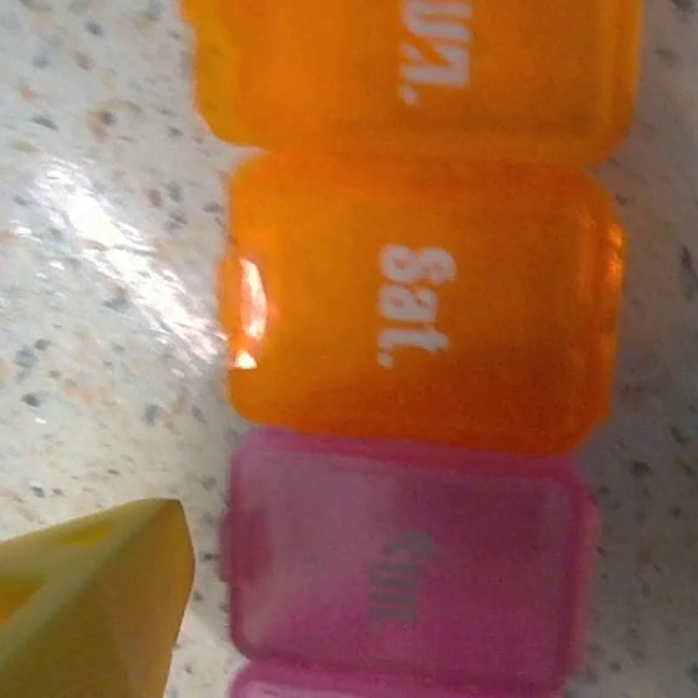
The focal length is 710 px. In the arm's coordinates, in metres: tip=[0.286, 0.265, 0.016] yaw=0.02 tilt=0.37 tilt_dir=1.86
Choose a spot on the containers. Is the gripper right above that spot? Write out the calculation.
Containers: at (418, 282)
Going straight down, the gripper lands at: (458, 534)
Offset right in the image ≈ -0.001 m
Offset up in the image ≈ 0.036 m
Image right, in the arm's axes = (cos(yaw), sin(yaw)) = (cos(0.02), sin(0.02)) = (1.000, 0.020)
Image up, in the arm's axes = (-sin(yaw), cos(yaw)) = (-0.020, 1.000)
Move = offset right × image right + offset up × image up = -0.001 × (1.000, 0.020) + 0.036 × (-0.020, 1.000) = (-0.002, 0.036) m
Goal = tip + move = (0.286, 0.265) + (-0.002, 0.036) = (0.284, 0.301) m
Length of the move = √((-0.002)² + 0.036²) = 0.036 m
Lined up (within 0.02 m)? 0.036 ≥ 0.02, so no
